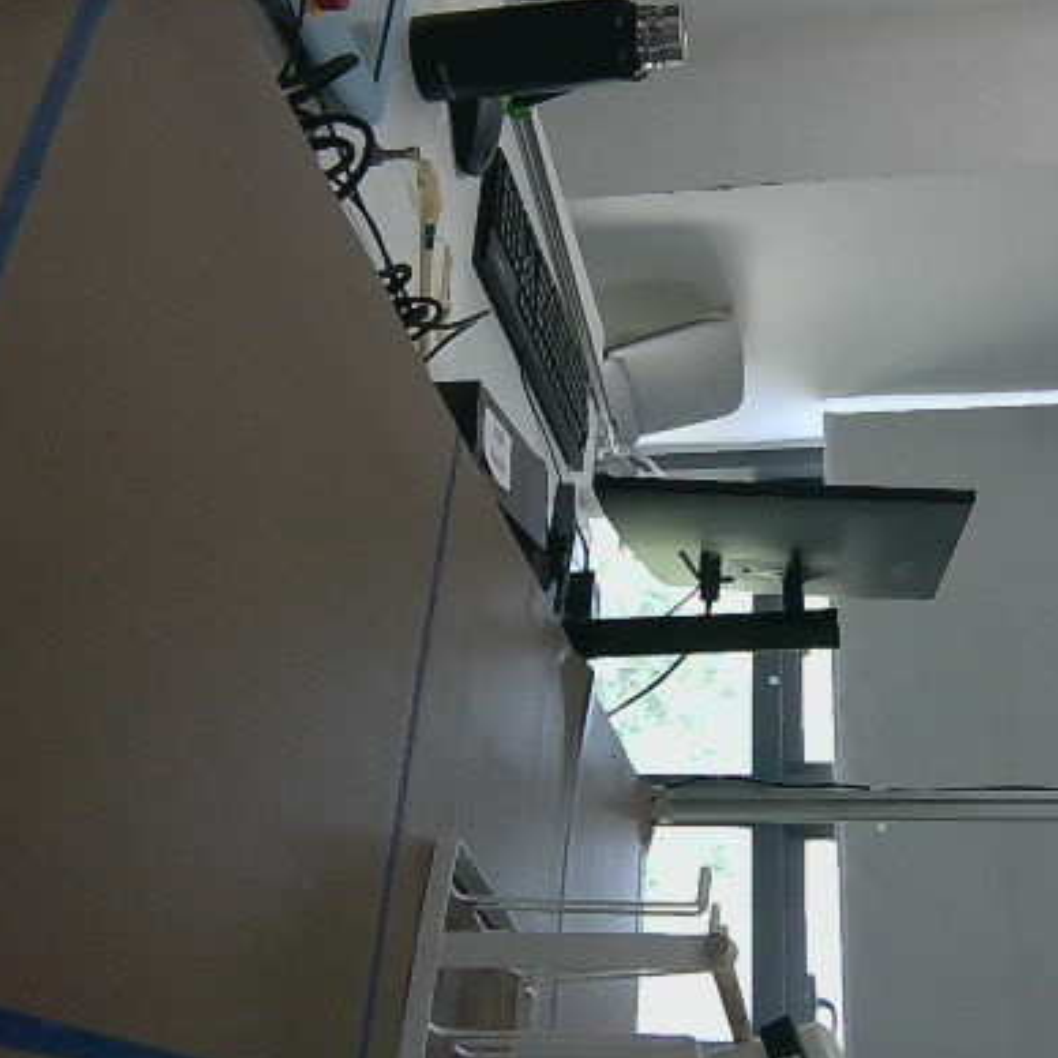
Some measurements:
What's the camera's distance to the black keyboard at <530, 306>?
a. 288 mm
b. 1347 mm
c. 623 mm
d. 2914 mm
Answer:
b
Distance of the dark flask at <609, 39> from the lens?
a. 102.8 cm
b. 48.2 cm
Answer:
a
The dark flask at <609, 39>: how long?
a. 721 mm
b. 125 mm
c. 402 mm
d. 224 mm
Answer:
d
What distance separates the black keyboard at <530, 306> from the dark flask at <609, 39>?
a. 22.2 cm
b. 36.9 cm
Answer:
b
